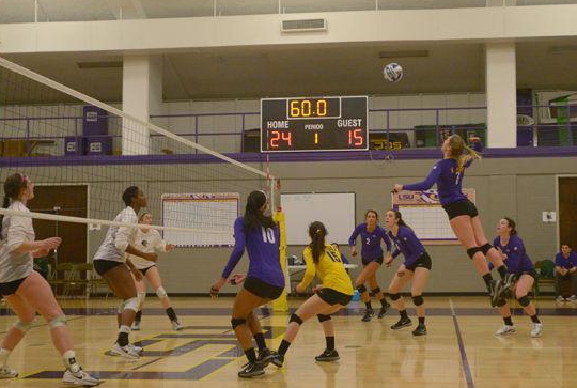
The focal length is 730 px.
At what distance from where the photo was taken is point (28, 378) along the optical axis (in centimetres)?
615

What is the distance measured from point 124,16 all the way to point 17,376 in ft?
44.3

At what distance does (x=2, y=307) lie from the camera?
14.9 metres

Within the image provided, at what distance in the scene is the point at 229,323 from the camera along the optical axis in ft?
35.2

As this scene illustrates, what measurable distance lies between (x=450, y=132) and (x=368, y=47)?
10.2 ft

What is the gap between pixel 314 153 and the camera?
17052 mm

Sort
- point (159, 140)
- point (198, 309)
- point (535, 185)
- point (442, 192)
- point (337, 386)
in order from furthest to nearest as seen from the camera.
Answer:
point (159, 140)
point (535, 185)
point (198, 309)
point (442, 192)
point (337, 386)

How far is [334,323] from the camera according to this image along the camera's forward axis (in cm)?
1069

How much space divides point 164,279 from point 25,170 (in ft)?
13.9

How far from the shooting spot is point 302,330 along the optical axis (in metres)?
9.74

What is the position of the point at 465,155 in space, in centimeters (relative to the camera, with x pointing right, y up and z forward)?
(192, 42, 782)

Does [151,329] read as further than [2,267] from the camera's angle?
Yes

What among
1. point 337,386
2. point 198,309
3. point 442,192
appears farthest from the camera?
point 198,309

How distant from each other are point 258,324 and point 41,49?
1417 cm

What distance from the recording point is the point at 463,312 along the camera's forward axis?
491 inches

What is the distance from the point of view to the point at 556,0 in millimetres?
17318

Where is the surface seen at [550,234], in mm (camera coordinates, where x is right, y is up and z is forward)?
(5968, -924, 16314)

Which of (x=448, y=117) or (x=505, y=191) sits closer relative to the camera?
(x=505, y=191)

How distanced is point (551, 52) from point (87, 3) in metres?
12.2

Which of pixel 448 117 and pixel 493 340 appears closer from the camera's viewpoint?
pixel 493 340

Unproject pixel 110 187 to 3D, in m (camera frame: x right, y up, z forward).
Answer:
(-4.29, 0.15, 17.63)

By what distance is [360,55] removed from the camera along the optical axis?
64.7 ft

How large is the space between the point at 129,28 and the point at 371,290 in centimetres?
1022
